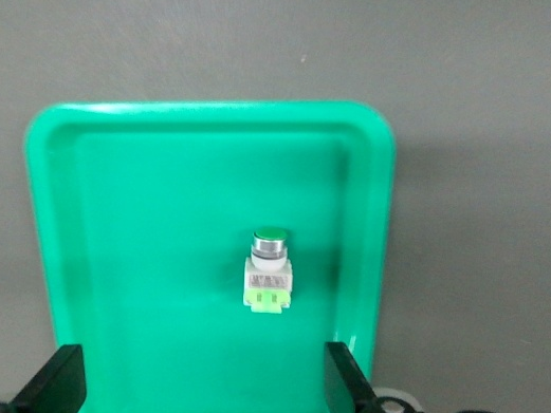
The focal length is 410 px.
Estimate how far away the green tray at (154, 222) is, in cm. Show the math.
Real size ≈ 26.5 cm
Opposite edges: (47, 283), (381, 283)
Size in pixels = 381 - 47 = 334 px
Depth = focal length × real size / size in pixels = 410 × 26.5 / 334 = 32.5 cm
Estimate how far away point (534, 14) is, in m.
0.274
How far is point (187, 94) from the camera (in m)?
0.307
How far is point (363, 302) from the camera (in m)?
0.316
